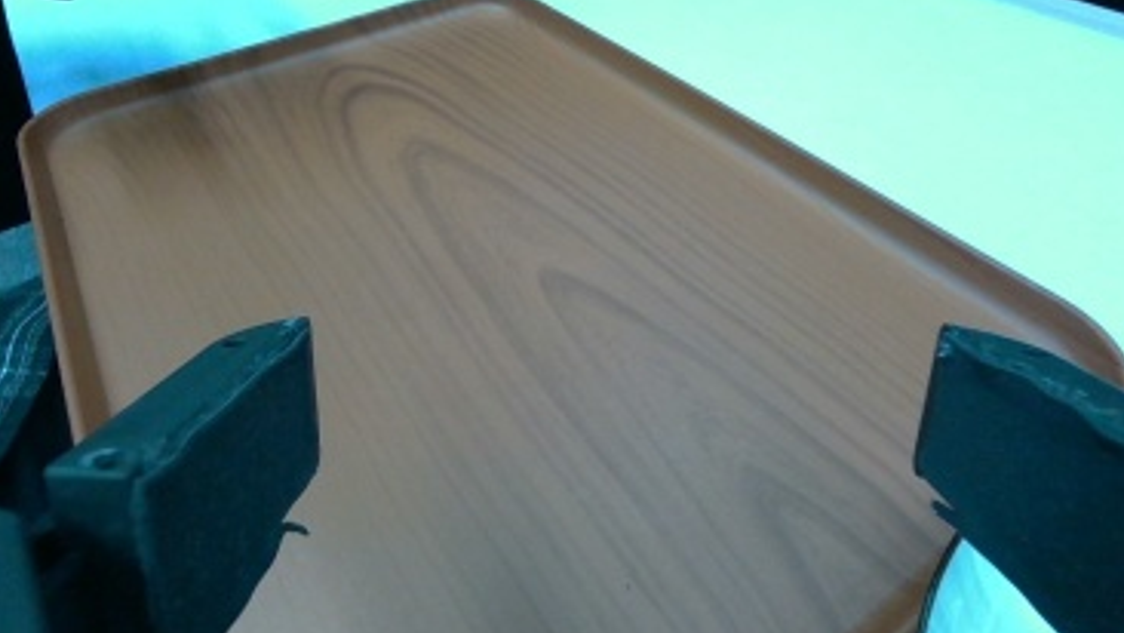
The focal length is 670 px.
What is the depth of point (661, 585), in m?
0.161
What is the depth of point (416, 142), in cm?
30.6
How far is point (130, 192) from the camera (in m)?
0.288
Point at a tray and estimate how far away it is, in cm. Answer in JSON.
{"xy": [514, 281], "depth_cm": 23.9}
